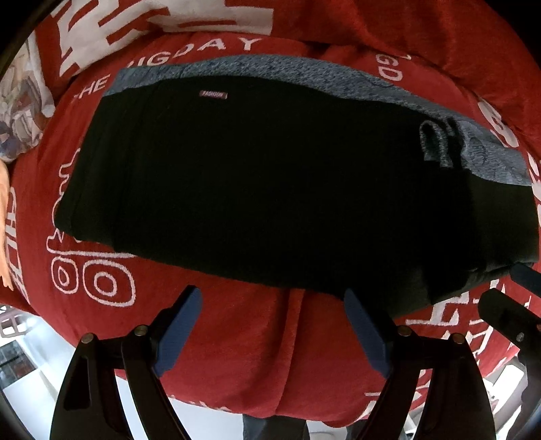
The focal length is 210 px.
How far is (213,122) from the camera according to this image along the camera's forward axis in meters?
0.249

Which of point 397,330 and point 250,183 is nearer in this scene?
point 397,330

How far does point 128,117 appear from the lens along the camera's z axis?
23.9cm

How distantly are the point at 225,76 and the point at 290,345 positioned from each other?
43.9 centimetres

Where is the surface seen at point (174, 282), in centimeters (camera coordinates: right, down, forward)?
(-14.7, 7.9, 28.3)

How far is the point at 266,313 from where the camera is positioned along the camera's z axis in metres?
0.302

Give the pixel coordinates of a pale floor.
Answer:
[33,355]

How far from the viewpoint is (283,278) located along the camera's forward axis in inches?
10.28

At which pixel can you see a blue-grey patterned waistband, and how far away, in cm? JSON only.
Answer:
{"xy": [304, 73], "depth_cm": 25.4}

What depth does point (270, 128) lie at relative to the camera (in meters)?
0.258

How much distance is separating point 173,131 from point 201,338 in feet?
1.035

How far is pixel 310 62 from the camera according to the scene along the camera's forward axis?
0.248 metres

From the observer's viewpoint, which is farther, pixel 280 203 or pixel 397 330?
pixel 280 203

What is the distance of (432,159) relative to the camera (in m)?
0.249

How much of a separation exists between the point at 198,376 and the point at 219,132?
0.406 metres

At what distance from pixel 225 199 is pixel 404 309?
28.6cm

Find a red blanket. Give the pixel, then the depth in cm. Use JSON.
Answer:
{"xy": [256, 344], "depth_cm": 30.0}

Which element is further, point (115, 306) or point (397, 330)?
point (115, 306)

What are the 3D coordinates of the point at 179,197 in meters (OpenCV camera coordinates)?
(-0.119, -0.042, 0.246)

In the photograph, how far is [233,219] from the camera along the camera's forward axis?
0.830ft
